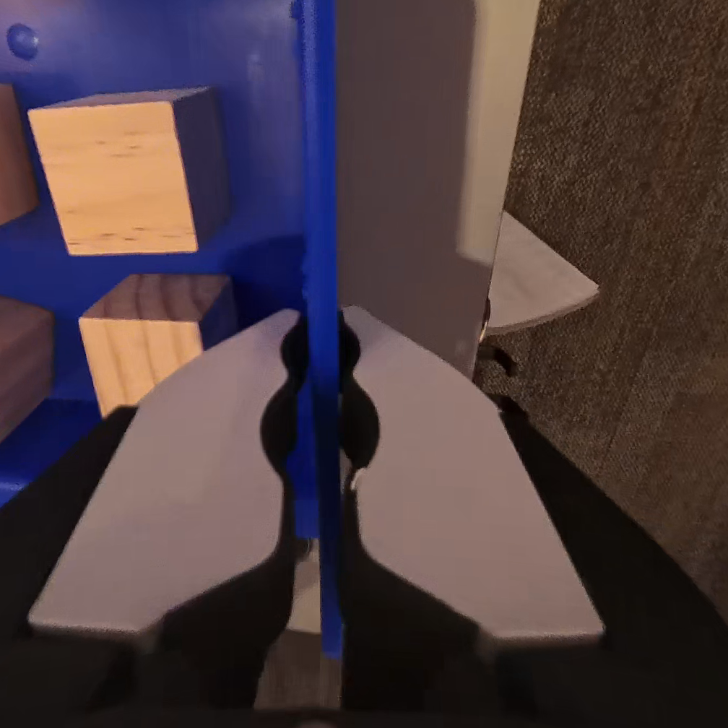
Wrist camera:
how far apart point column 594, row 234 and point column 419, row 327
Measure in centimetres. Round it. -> ~82 cm
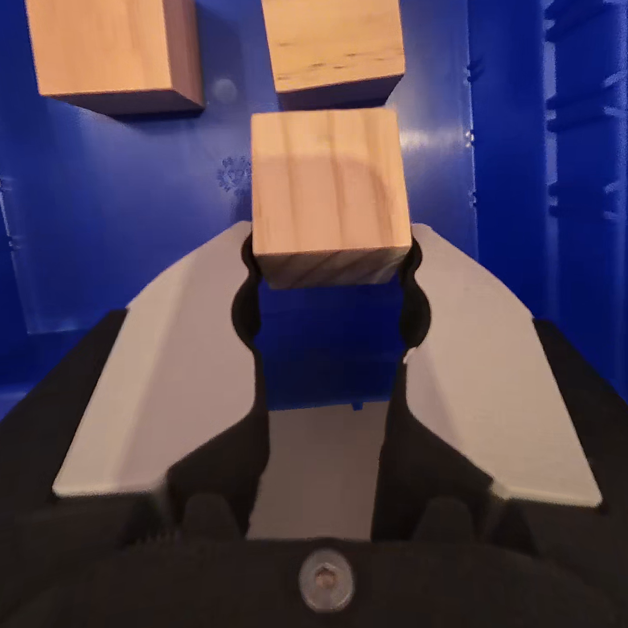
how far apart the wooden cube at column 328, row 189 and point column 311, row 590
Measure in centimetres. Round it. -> ~8 cm
